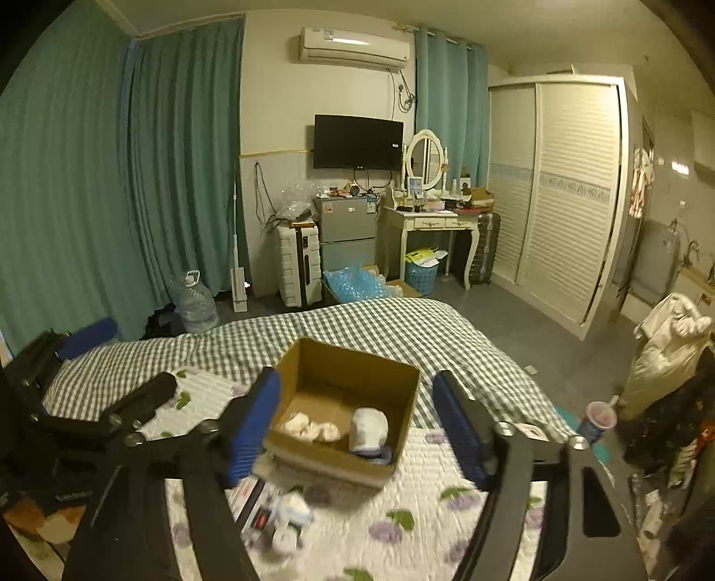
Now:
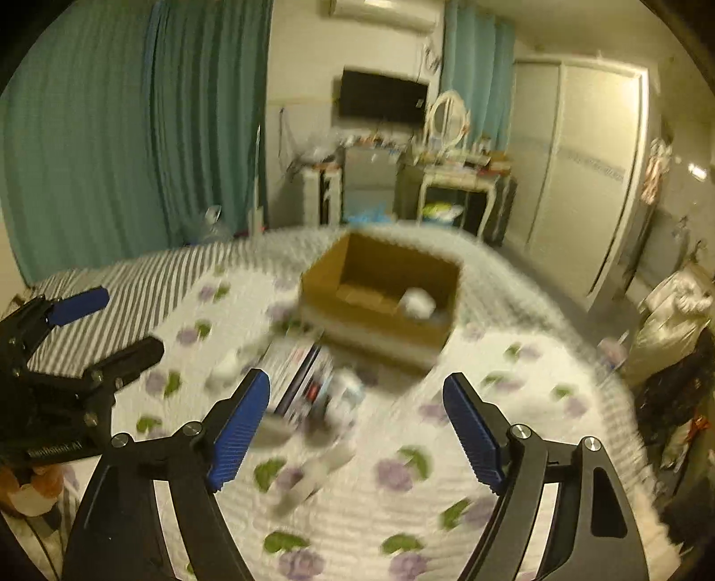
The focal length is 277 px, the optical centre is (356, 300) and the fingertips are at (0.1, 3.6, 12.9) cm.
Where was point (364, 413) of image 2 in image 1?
[317, 533]
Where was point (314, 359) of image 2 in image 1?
[261, 491]
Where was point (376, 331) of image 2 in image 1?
[325, 464]
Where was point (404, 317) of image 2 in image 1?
[352, 451]
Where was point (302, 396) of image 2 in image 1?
[250, 527]
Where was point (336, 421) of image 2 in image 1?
[279, 552]
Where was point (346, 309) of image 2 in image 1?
[294, 443]
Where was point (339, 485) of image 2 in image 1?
out of view
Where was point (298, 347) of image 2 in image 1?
[245, 482]
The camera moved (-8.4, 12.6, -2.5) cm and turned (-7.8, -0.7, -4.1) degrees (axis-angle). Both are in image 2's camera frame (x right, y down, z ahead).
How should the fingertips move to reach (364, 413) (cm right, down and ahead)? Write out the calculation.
In image 1: (317, 533)
Lens distortion: too large to triangulate
Depth by eye ≈ 34.4 cm
Right of the camera ≈ 1.1 cm
Down from the camera ≈ 15.0 cm
From the fingertips = (right, down, depth) − fingertips = (1.1, 15.0, 34.4) − (0.1, 3.6, 12.9) = (1.0, 11.4, 21.5) cm
Would the fingertips close on that exact spot? no
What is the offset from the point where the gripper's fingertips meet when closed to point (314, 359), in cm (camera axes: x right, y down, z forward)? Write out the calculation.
In image 1: (261, 491)
Lens distortion: too large to triangulate
Depth by eye ≈ 32.9 cm
Right of the camera ≈ -5.1 cm
Down from the camera ≈ 7.3 cm
From the fingertips = (right, down, depth) − fingertips = (-5.1, 7.3, 32.9) − (0.1, 3.6, 12.9) = (-5.2, 3.7, 20.0) cm
Would the fingertips close on that exact spot? no
